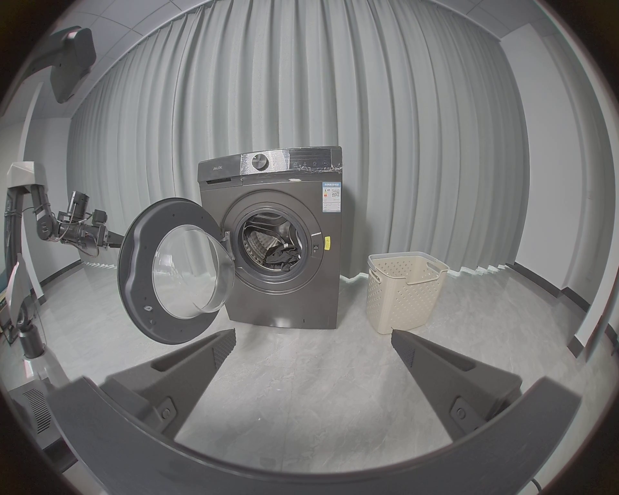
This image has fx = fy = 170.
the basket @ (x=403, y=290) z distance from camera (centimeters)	66
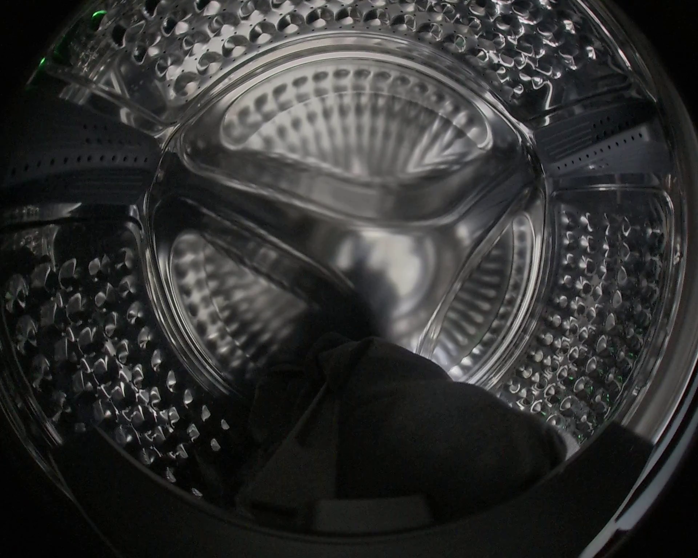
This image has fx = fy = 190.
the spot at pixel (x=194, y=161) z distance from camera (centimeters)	13
